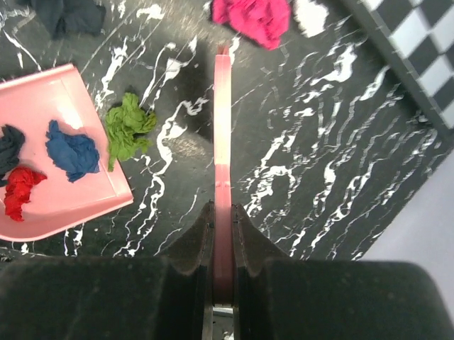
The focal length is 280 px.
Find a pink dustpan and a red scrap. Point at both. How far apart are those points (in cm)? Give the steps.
Pink dustpan: at (35, 99), depth: about 24.3 cm
Red scrap: at (23, 178), depth: about 25.8 cm
Gap across the image: about 7.4 cm
Depth gap = 25.8 - 24.3 = 1.5 cm
Distance = sqrt(gap across the image^2 + depth gap^2) = sqrt(7.4^2 + 1.5^2) = 7.6 cm
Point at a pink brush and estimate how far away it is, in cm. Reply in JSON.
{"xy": [223, 84], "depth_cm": 12.4}
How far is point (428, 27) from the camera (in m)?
0.292
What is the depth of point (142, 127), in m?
0.270
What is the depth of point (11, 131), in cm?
24.6
